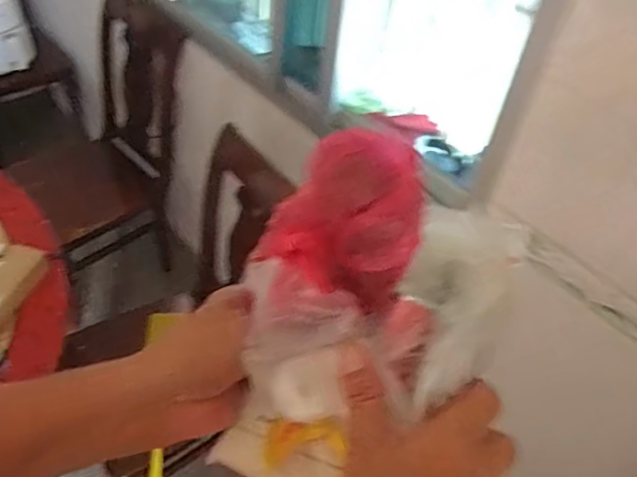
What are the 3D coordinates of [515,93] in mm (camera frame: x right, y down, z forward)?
(322, -238, 978)

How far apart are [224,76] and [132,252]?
27.15 inches

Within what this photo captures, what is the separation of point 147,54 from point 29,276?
0.904 m

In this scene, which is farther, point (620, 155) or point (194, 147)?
point (194, 147)

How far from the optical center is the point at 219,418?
12.96 inches

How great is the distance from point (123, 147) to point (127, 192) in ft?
0.516

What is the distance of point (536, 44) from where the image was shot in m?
0.915

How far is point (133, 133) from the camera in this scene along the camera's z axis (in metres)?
2.004

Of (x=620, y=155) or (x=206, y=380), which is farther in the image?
(x=620, y=155)

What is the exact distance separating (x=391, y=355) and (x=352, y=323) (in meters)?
0.041

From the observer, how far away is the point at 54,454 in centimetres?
31.5

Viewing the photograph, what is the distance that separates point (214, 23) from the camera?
5.172 ft

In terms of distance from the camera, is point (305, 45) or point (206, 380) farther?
point (305, 45)

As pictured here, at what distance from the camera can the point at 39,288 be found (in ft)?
3.743

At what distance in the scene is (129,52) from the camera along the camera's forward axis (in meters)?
1.816

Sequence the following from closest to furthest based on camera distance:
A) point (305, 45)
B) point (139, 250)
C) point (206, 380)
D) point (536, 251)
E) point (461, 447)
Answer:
point (461, 447) → point (206, 380) → point (536, 251) → point (305, 45) → point (139, 250)

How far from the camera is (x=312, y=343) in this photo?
30.3 centimetres

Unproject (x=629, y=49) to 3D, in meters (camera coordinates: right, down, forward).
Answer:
(0.424, -0.259, 0.820)

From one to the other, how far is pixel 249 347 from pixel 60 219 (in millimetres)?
1975

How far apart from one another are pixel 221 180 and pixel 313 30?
469mm

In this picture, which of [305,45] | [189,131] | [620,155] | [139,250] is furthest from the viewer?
[139,250]

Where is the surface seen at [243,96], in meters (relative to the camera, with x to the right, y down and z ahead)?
(-0.207, -0.394, 1.631)

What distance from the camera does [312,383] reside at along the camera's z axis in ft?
0.999
